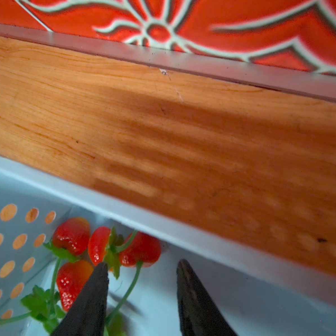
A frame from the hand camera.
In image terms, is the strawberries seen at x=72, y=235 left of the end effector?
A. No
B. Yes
B.
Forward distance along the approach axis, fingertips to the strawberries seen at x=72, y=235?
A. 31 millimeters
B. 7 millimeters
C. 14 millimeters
A.
